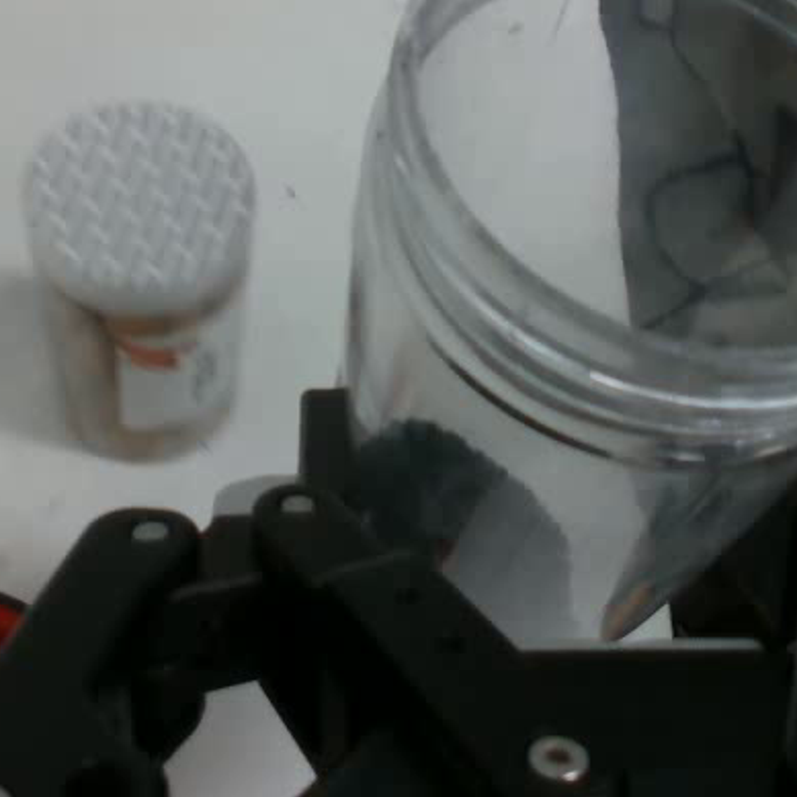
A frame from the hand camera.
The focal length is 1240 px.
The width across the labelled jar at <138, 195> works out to 0.05 m.
